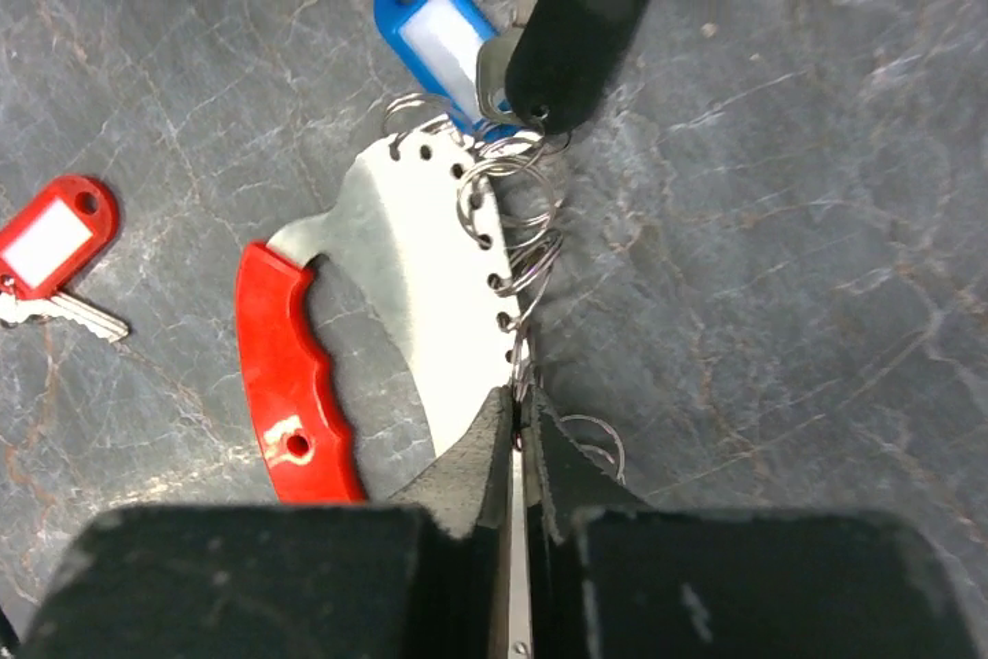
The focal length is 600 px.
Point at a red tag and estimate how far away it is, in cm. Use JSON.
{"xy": [59, 232], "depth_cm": 17.6}
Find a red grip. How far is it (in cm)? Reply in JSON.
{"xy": [298, 422], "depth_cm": 17.3}
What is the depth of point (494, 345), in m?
0.157
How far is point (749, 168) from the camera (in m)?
0.139
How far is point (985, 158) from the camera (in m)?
0.129
